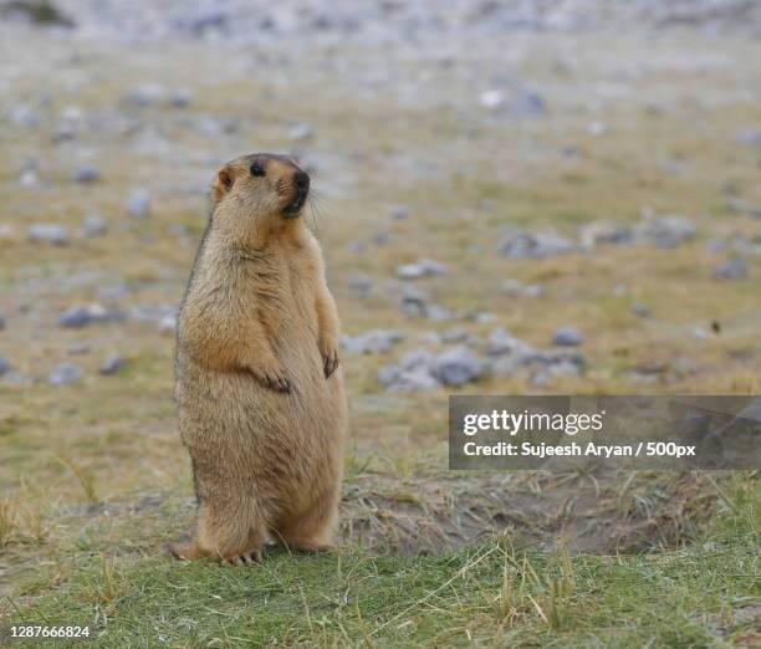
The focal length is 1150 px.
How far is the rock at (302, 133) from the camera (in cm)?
1710.9
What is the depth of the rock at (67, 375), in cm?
930.5
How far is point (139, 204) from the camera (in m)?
13.398
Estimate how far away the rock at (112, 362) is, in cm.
953.1
